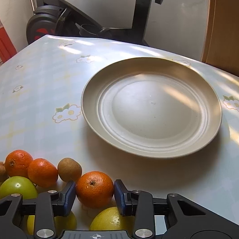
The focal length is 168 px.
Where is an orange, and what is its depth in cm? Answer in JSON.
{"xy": [94, 189], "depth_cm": 13.2}
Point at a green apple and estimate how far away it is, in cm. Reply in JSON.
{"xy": [17, 188], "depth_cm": 15.2}
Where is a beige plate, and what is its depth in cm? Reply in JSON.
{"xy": [147, 153], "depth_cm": 17.2}
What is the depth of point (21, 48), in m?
1.05
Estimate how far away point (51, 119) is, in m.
0.25
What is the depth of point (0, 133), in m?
0.26
